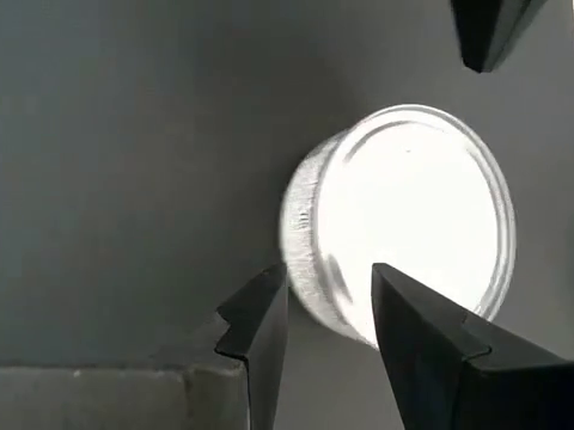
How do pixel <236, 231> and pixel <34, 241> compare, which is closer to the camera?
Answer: Pixel <34, 241>.
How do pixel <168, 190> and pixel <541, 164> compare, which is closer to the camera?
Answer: Pixel <168, 190>.
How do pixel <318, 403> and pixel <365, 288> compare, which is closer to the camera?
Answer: Pixel <365, 288>.
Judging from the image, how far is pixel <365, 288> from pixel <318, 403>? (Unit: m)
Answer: 0.056 m.
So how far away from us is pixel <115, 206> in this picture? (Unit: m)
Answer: 0.124 m.
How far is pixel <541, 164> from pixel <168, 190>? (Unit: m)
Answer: 0.198 m.
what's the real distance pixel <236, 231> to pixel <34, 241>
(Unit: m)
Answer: 0.062 m.
